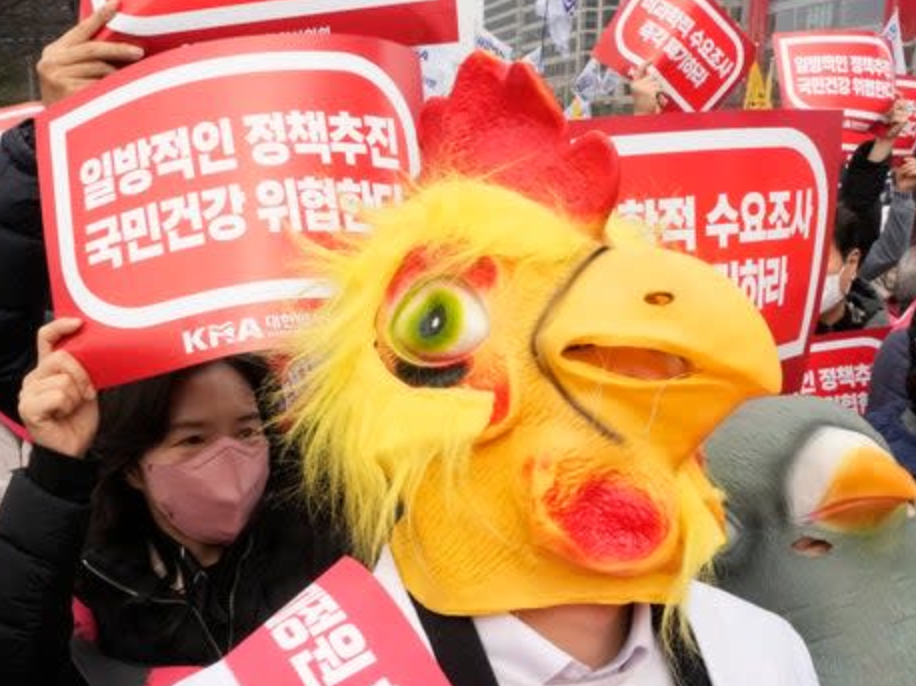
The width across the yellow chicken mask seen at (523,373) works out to 11.7 inches.
